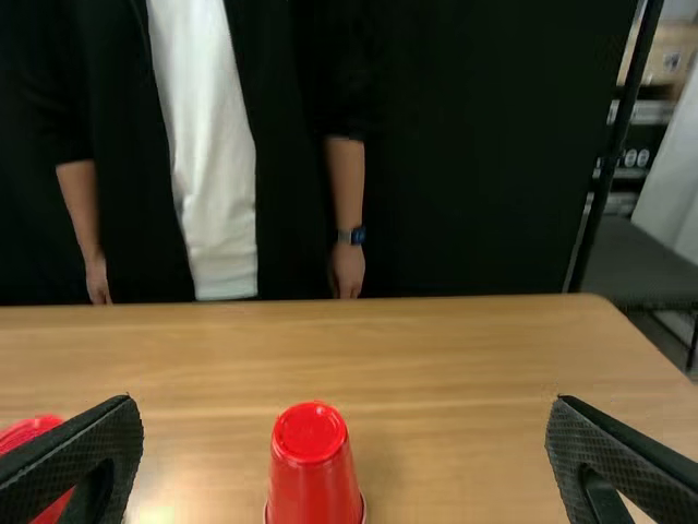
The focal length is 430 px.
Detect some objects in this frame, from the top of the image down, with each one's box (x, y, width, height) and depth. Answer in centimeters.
1. black wristwatch: [337, 226, 29, 20]; 76.2 cm
2. red plastic cup: [265, 402, 101, 122]; 33.0 cm

